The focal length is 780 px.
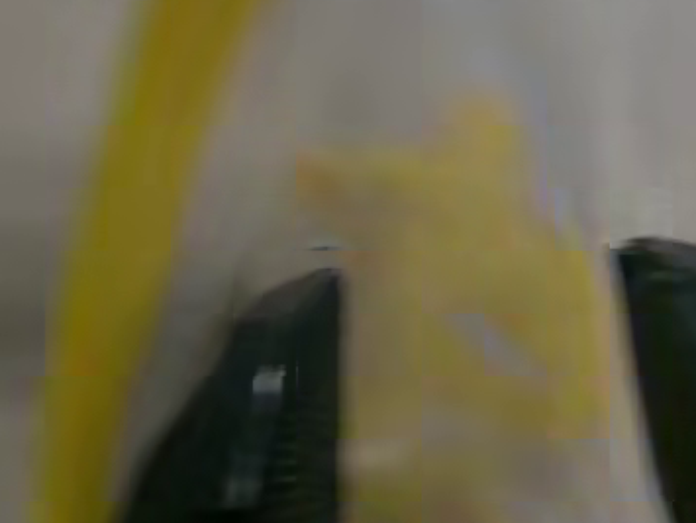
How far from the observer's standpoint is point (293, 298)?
0.087 meters

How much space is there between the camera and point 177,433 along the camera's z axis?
0.069 m

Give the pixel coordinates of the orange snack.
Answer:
(471, 318)

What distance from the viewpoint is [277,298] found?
0.087 m

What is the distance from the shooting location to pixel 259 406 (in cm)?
7.0

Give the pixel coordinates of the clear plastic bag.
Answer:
(442, 22)

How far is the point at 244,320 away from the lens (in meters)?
0.082
